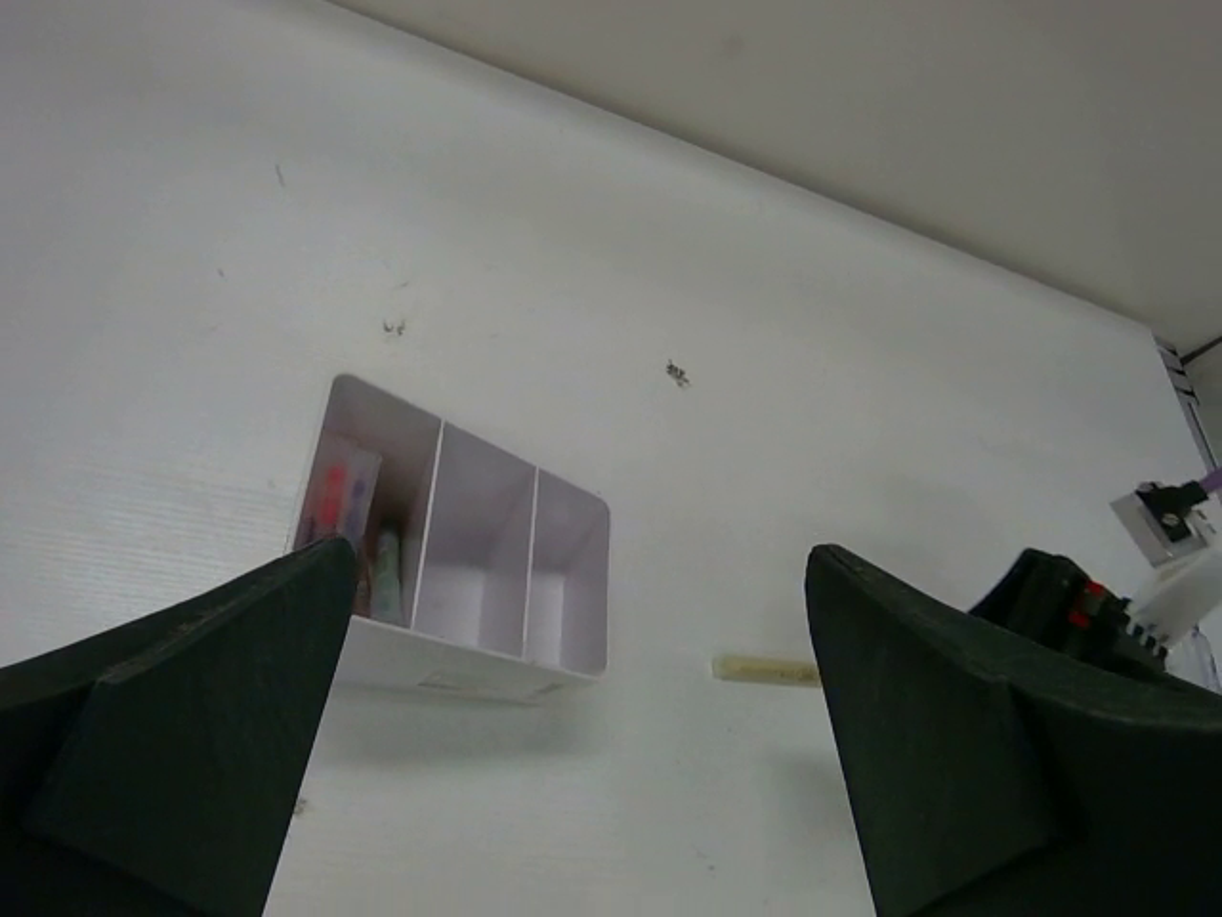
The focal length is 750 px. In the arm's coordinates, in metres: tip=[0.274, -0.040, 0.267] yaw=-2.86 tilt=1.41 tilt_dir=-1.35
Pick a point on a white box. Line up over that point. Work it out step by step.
White box: at (503, 564)
Going straight down, the gripper lands at: (386, 749)
Gap right in the image ≈ 0.039 m
Gap up in the image ≈ 0.084 m
Image right, in the arm's axes = (cos(yaw), sin(yaw)) = (cos(-2.86), sin(-2.86)) = (-0.961, -0.278)
Image up, in the arm's axes = (-sin(yaw), cos(yaw)) = (0.278, -0.961)
Move = gap right * image right + gap up * image up = 0.039 * (-0.961, -0.278) + 0.084 * (0.278, -0.961) = (-0.014, -0.092) m
Target = tip + move = (0.274, -0.040) + (-0.014, -0.092) = (0.260, -0.132) m
Distance to move = sqrt((-0.014)^2 + (-0.092)^2) = 0.093 m
Lined up before moving (within 0.02 m)? 0.093 >= 0.02, so no
